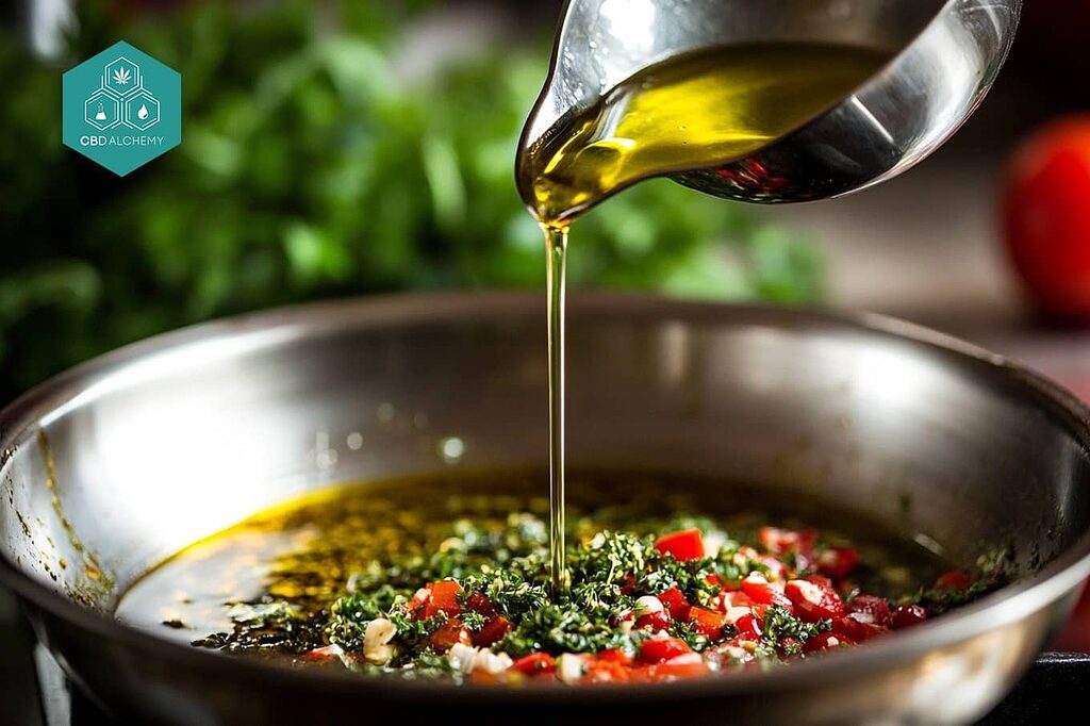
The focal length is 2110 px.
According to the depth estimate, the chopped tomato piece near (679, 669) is 0.453 m from the camera.
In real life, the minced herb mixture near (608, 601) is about 0.199 m long.
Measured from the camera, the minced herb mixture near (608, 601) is 0.489 m away.
